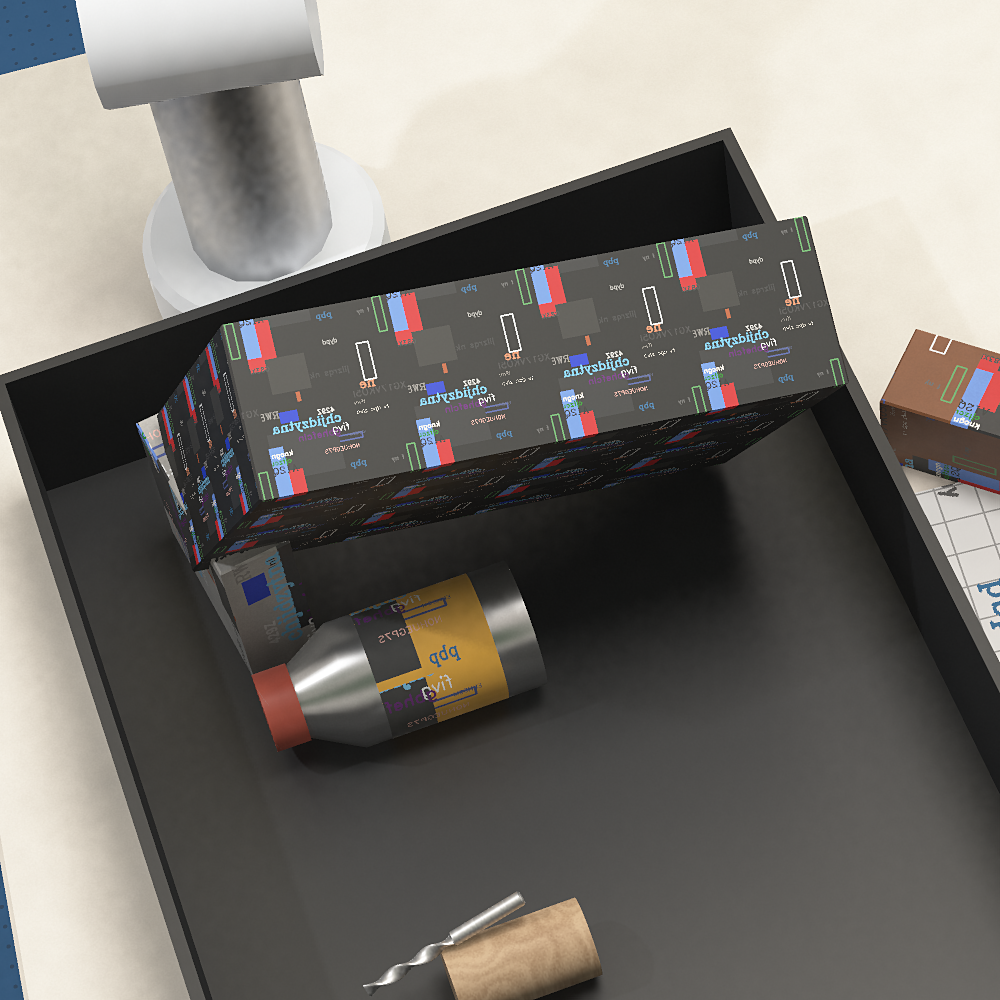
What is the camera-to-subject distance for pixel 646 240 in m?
1.456

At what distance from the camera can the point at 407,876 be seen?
1.339m

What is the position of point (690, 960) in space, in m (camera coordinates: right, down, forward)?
(0.067, 0.163, 1.306)

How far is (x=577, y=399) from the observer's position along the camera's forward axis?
125.5 centimetres

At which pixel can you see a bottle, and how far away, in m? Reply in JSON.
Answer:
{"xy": [406, 663], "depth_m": 1.337}

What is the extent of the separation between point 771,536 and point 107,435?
262 millimetres

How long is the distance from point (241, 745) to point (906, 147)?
376 mm

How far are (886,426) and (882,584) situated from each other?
6.2 centimetres

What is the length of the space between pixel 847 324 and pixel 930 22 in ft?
0.527

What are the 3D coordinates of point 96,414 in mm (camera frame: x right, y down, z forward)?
(-156, -33, 1429)

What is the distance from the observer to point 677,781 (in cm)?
134.8

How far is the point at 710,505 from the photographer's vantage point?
141.5cm

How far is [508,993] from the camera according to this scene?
1285 millimetres

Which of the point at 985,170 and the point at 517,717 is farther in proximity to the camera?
the point at 985,170

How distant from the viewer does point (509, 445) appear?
1.246 m

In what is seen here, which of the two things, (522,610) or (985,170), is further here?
(985,170)

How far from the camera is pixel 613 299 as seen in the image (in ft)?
4.148

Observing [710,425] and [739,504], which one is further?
[739,504]
